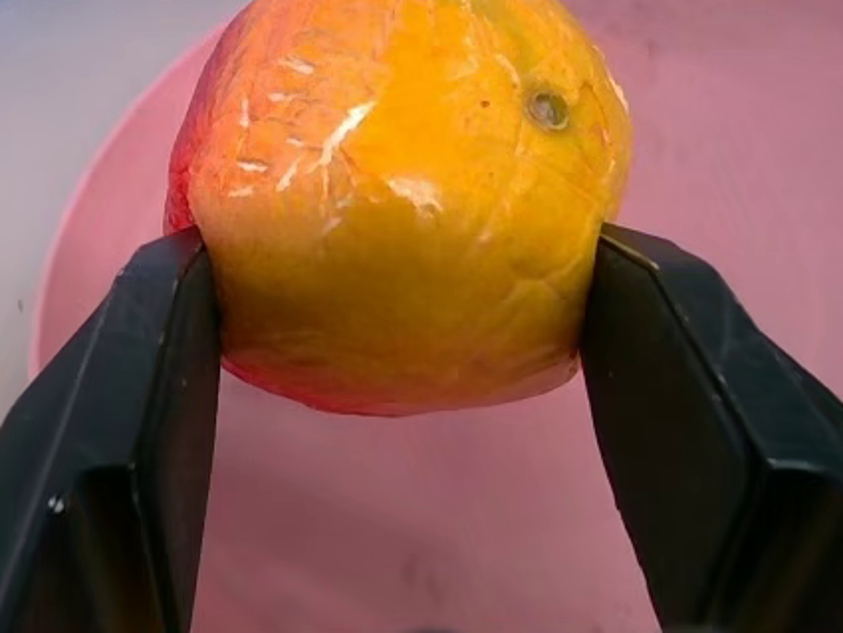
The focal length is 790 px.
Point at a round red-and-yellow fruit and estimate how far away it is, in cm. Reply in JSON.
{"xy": [403, 163], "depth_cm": 8.0}
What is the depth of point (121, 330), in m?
0.073
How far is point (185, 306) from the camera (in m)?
0.080
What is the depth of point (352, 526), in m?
0.127
